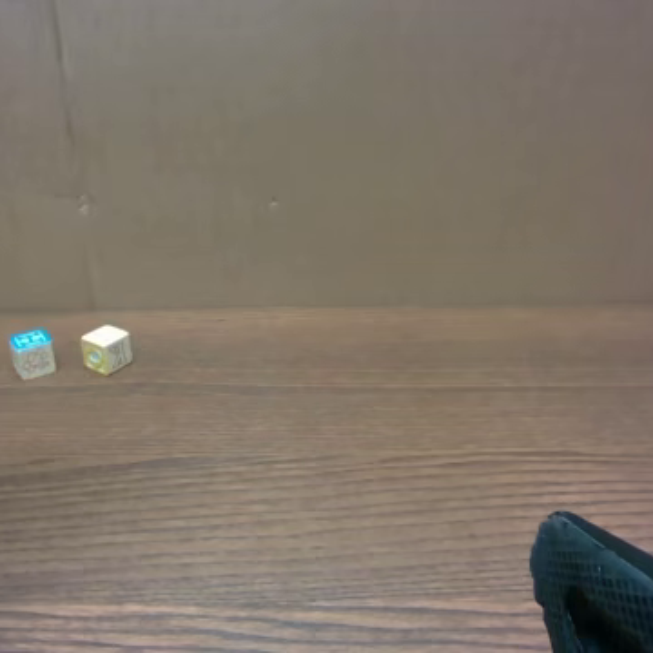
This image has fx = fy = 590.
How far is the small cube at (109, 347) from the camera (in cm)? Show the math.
True span ≈ 4.4 cm
Edge pixels: (84, 360), (130, 337)
Span in the image = √((130 - 84)² + (360 - 337)²) = 51 px
Depth = focal length × true span / span in the image = 590 × 4.4 / 51 = 50.9 cm
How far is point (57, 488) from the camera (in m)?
0.378
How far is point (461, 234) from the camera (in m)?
0.608
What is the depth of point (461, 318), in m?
0.604
